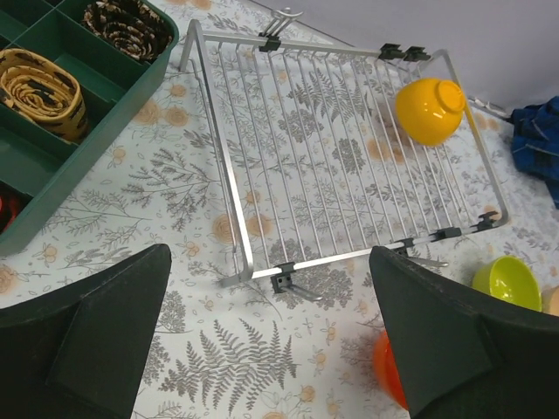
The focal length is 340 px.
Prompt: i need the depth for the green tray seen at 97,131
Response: 32 cm

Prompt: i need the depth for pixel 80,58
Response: 40 cm

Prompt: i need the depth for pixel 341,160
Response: 52 cm

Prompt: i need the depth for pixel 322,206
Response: 49 cm

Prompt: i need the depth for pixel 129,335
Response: 11 cm

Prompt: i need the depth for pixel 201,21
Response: 50 cm

